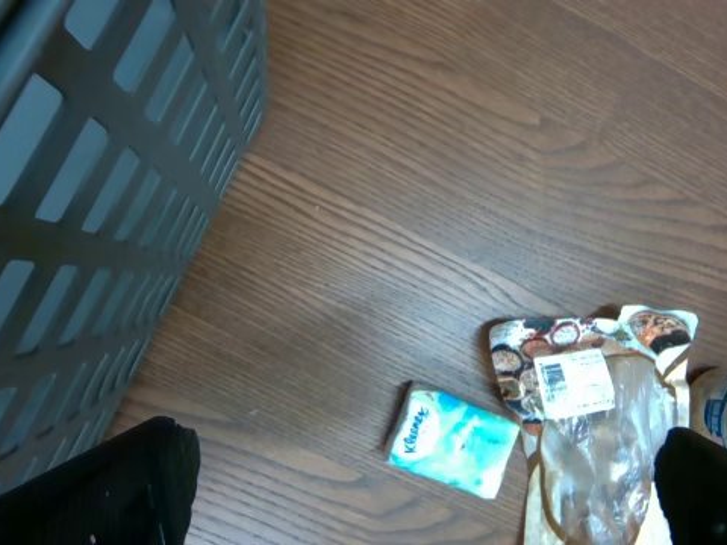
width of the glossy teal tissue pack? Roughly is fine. 5 centimetres
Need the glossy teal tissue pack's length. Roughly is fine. 8 centimetres
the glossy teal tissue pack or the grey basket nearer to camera The grey basket
